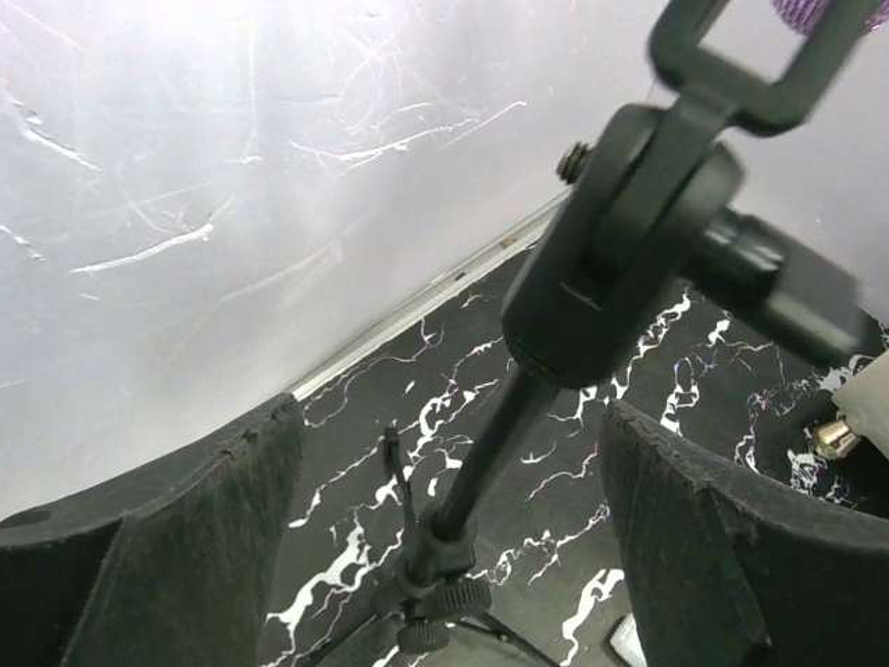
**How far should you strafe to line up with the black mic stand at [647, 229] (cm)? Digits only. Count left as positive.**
-2.5

